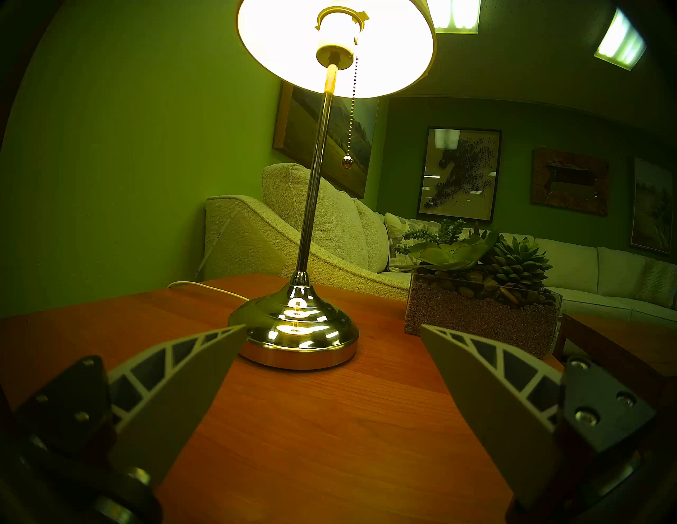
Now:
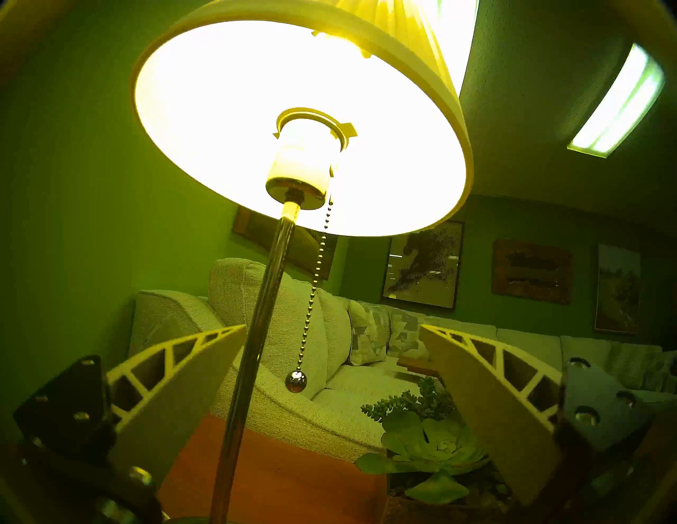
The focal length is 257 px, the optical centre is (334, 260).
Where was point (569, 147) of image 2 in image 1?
[596, 55]
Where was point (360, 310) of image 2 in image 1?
[396, 221]
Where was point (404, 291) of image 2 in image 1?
[440, 206]
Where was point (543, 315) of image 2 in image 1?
[581, 226]
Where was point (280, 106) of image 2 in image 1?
[320, 7]
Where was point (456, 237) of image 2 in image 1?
[493, 147]
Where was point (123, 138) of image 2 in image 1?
[173, 70]
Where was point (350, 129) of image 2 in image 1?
[364, 15]
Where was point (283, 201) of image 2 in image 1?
[326, 65]
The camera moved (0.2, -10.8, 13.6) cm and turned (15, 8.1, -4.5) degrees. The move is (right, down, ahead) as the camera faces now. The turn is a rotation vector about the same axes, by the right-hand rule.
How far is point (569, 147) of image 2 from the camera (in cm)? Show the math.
Same point in image 1: (596, 55)
Lens distortion: too large to triangulate
Estimated depth: about 173.3 cm
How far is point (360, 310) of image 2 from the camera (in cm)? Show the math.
Same point in image 1: (396, 221)
Lens distortion: small
With the camera's turn undone = (396, 221) rotated by (-15, -8.1, 4.5) degrees = (358, 292)
Parallax in y = 292 - 310 = -18 px
Pixels from centre = 292 - 260 = 32 px
Depth = (focal length * move down - pixels from centre * move ahead) / parallax = (257 * (-10.8) - 32 * 13.6) / (-18) = (-2775.6 - 435.2) / (-18) = -3210.8 / (-18) = 178.4 cm
